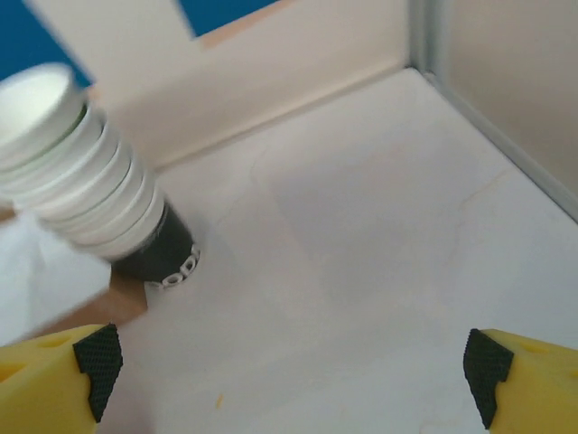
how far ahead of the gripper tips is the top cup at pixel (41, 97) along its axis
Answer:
7.6in
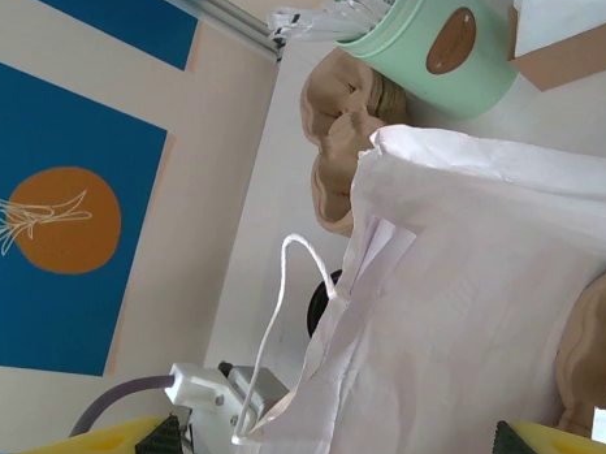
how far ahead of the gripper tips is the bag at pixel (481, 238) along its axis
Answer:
6.7in
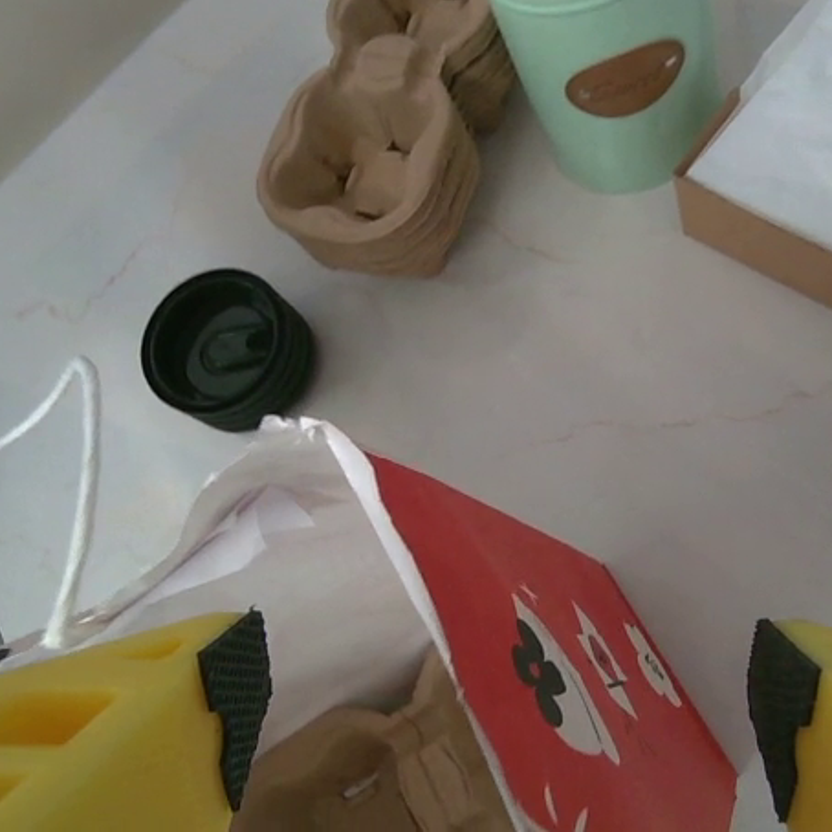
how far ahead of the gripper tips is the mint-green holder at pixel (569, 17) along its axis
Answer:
11.1in
